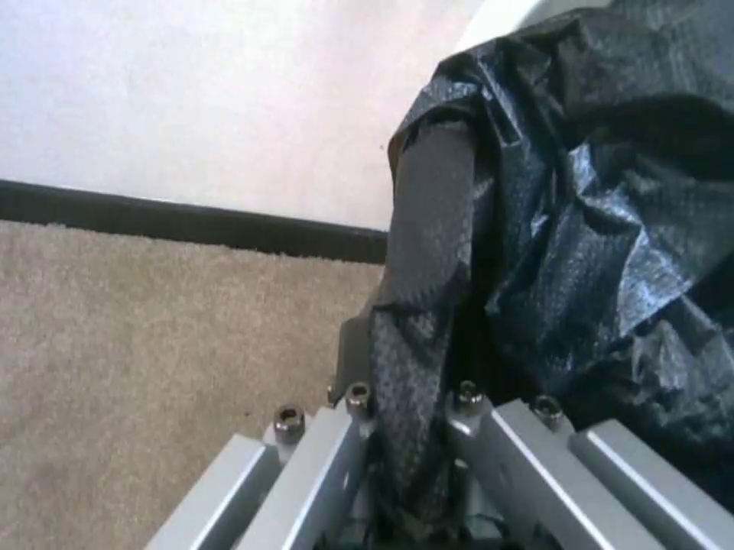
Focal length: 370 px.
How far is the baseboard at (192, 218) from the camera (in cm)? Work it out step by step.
Actual span ≈ 5.0 cm
Endpoints: (189, 241), (194, 206)
Apparent span = √((194 - 189)² + (241 - 206)²) = 35 px
Depth = focal length · actual span / apparent span = 370 · 5.0 / 35 = 52.9 cm
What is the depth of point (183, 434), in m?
0.446
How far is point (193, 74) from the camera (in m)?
0.419
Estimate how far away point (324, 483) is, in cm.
7.7
